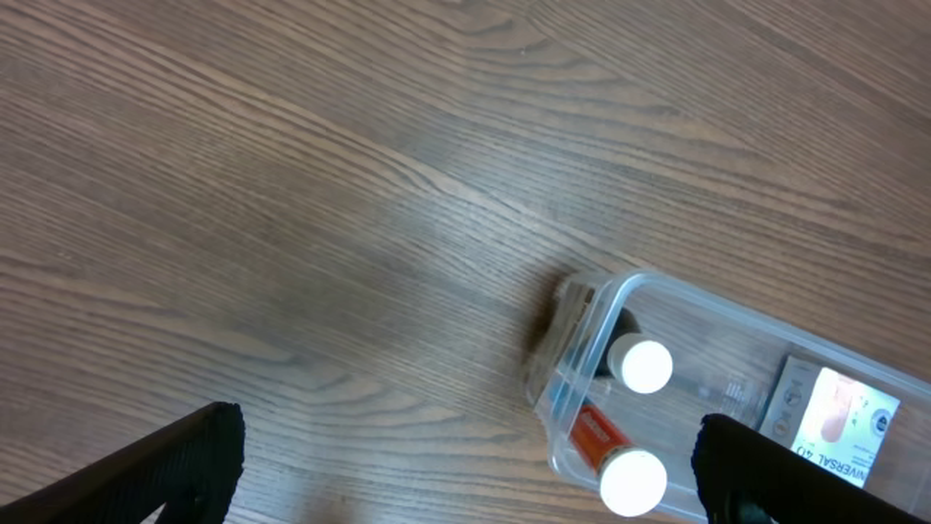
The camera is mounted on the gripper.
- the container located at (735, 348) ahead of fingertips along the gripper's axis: 9.9 inches
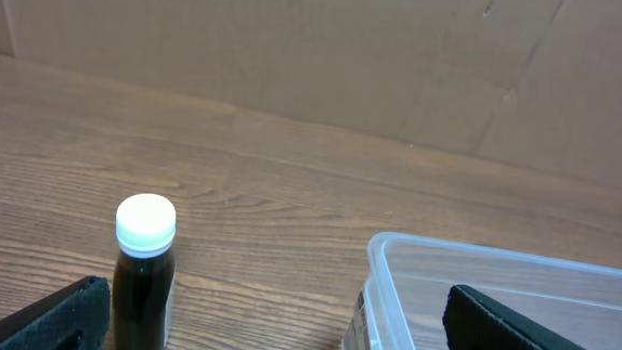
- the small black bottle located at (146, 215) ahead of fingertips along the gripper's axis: 3.2 inches
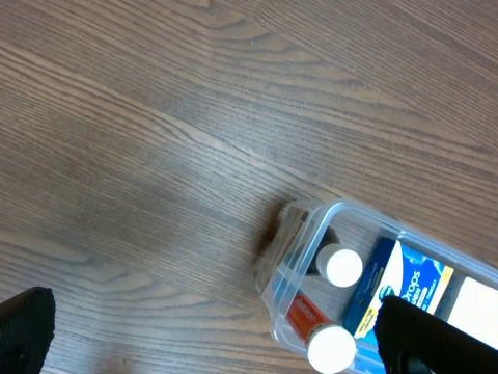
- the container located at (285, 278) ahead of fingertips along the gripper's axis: 6.2 inches
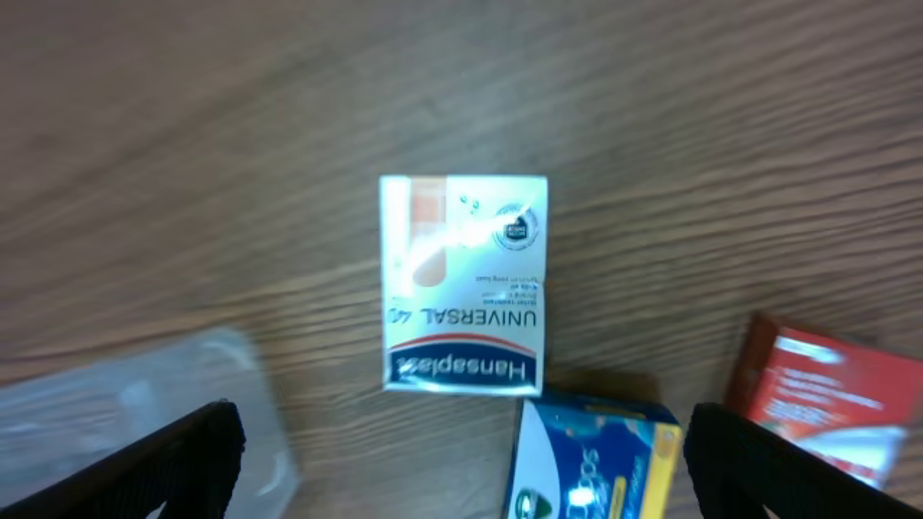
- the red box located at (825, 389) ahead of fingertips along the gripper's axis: 4.3 inches
